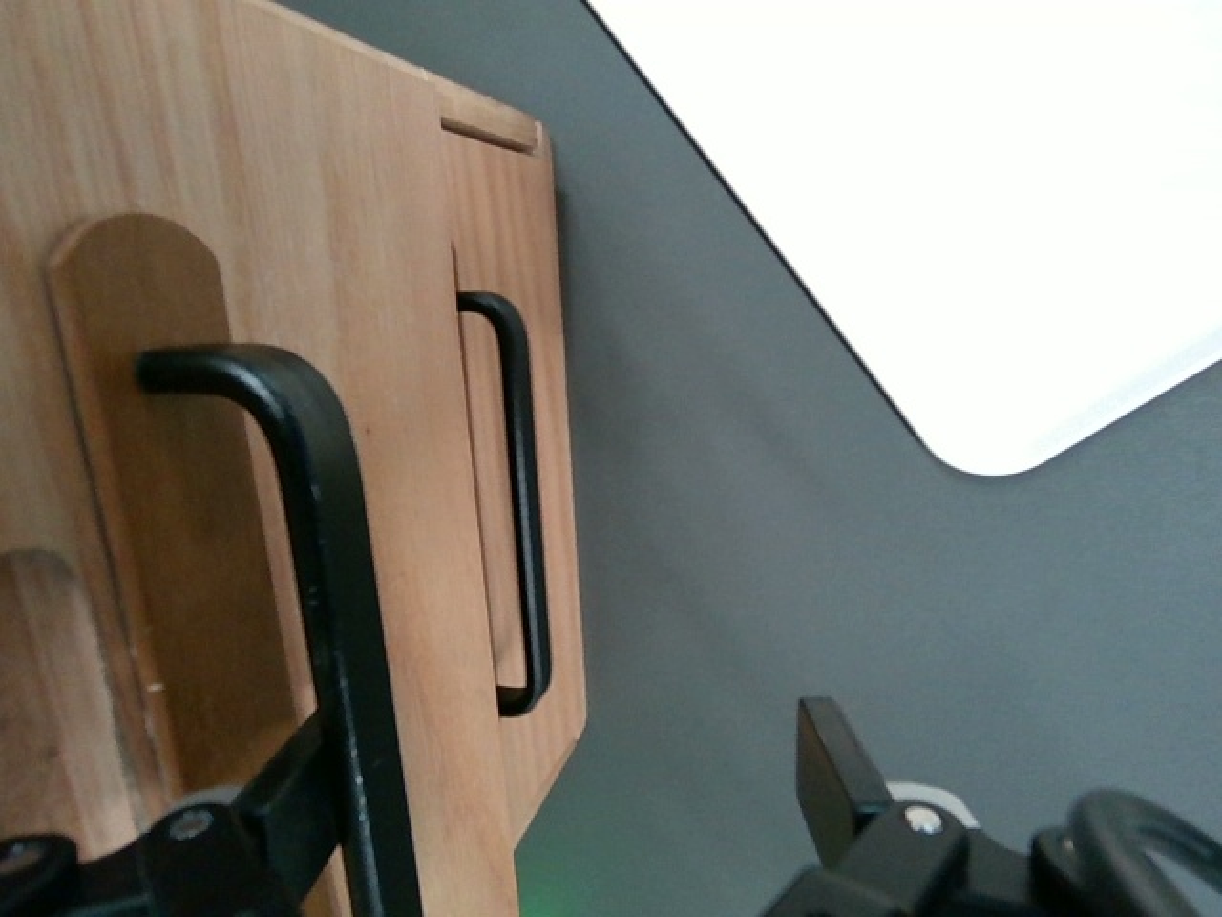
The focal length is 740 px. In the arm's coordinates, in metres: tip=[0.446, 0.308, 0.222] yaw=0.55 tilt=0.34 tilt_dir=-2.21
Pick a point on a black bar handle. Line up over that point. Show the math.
Black bar handle: at (516, 702)
Spot straight below the gripper: (749, 449)
Offset right in the image ≈ -0.071 m
Offset up in the image ≈ -0.077 m
Image right, in the arm's axes = (cos(yaw), sin(yaw)) = (cos(0.55), sin(0.55)) = (0.853, 0.523)
Image up, in the arm's axes = (-sin(yaw), cos(yaw)) = (-0.523, 0.853)
Move = offset right × image right + offset up × image up = -0.071 × (0.853, 0.523) + (-0.077) × (-0.523, 0.853) = (-0.020, -0.103) m
New position = tip + move = (0.446, 0.308) + (-0.020, -0.103) = (0.426, 0.205) m
Distance to move = √((-0.020)² + (-0.103)²) = 0.105 m
Lined up before the move (within 0.02 m)? 0.105 ≥ 0.02, so no
